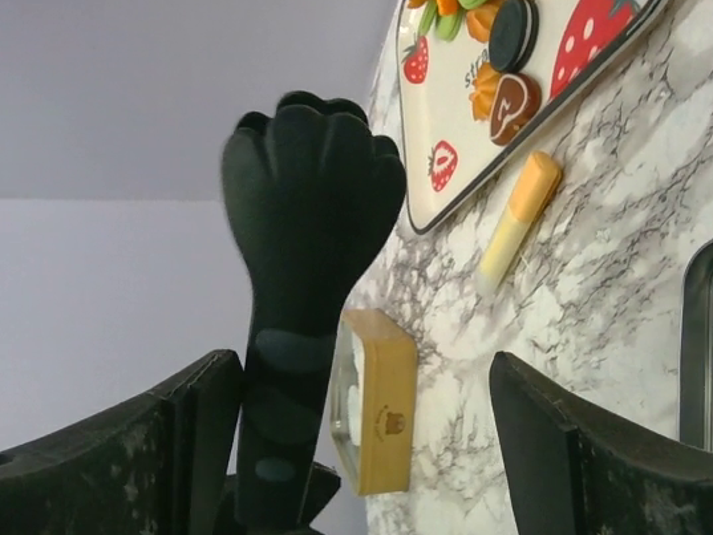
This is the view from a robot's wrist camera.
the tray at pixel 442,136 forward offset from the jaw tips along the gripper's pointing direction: 34.0 centimeters
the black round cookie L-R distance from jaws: 9.0 centimeters right
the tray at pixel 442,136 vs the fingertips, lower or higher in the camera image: higher
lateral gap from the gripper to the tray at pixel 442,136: 5.9 centimeters right
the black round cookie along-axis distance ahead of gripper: 26.5 centimeters
